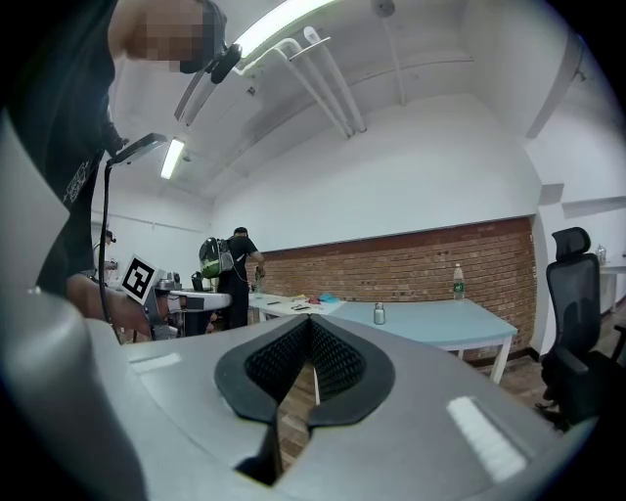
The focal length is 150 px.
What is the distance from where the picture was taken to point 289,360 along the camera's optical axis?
0.082 metres

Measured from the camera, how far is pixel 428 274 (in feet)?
3.746

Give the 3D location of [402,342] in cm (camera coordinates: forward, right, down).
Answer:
(7.0, 5.3, 5.4)

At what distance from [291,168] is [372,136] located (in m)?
1.176

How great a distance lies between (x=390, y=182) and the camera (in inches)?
50.42

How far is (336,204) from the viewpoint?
1585 millimetres

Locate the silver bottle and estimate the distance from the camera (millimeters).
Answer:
(379, 313), 860 millimeters

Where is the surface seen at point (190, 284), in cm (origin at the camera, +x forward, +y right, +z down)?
(291.7, -287.9, 82.8)

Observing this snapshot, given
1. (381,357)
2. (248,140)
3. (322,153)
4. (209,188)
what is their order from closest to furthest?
(381,357), (322,153), (248,140), (209,188)

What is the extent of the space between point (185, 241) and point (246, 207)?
1926mm

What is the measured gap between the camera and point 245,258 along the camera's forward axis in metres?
1.521

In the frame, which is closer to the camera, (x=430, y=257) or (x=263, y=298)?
(x=430, y=257)

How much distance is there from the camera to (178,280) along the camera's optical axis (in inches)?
9.13

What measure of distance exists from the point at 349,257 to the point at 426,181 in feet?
3.544

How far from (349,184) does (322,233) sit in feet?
2.037

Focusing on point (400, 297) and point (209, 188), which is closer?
point (400, 297)

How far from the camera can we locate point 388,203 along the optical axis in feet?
4.209

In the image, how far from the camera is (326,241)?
5.300 feet
